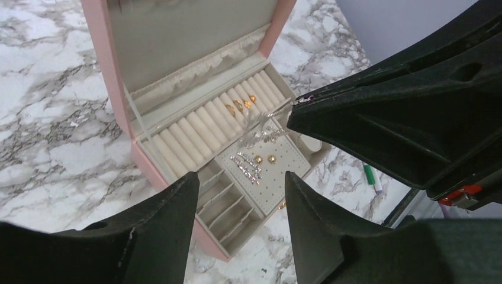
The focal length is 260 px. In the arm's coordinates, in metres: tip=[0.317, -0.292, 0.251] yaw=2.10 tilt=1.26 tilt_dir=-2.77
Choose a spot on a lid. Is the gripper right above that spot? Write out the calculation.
Lid: pixel (163, 32)
Spot straight below the gripper: (171, 212)
Gap right in the picture ≈ -0.051 m
Gap up in the picture ≈ 0.124 m
Picture right, in the arm's axes = (cos(yaw), sin(yaw)) = (cos(2.10), sin(2.10)) = (-0.505, 0.863)
Picture up, in the arm's axes = (-sin(yaw), cos(yaw)) = (-0.863, -0.505)
Move = gap right × picture right + gap up × picture up = -0.051 × (-0.505, 0.863) + 0.124 × (-0.863, -0.505) = (-0.081, -0.107) m
Target = tip + move = (0.317, -0.292) + (-0.081, -0.107) = (0.236, -0.399) m
Distance to move = √((-0.081)² + (-0.107)²) = 0.134 m
Lined up (within 0.02 m)? 0.134 ≥ 0.02, so no
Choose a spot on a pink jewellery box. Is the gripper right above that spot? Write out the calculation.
Pink jewellery box: pixel (192, 78)
Spot straight below the gripper: (171, 212)
Gap right in the picture ≈ -0.011 m, ignoring height (the point only appears right of the landing spot because of the viewpoint)
Gap up in the picture ≈ 0.136 m
Picture right, in the arm's axes = (cos(yaw), sin(yaw)) = (cos(2.10), sin(2.10)) = (-0.505, 0.863)
Picture up, in the arm's axes = (-sin(yaw), cos(yaw)) = (-0.863, -0.505)
Move = gap right × picture right + gap up × picture up = -0.011 × (-0.505, 0.863) + 0.136 × (-0.863, -0.505) = (-0.112, -0.078) m
Target = tip + move = (0.317, -0.292) + (-0.112, -0.078) = (0.205, -0.370) m
Distance to move = √((-0.112)² + (-0.078)²) = 0.136 m
Lined up (within 0.02 m)? 0.136 ≥ 0.02, so no
